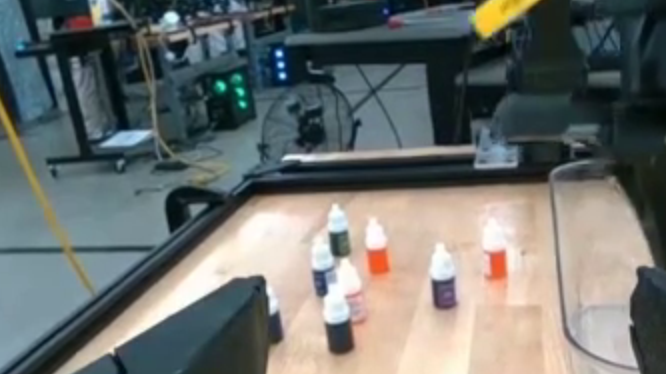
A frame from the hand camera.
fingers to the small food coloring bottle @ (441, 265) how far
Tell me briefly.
39.0cm from the fingertips.
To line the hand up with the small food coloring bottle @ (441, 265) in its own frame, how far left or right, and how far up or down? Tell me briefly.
It's 3.1cm right and 17.8cm down in the gripper's frame.
